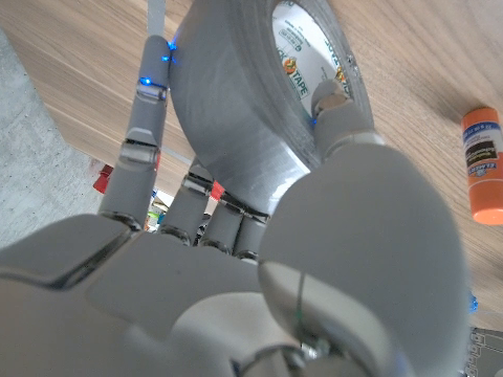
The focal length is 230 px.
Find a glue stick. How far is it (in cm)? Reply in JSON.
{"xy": [489, 177], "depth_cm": 19.5}
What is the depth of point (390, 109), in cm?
25.7
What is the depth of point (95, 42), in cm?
30.7
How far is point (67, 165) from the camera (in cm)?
70.7
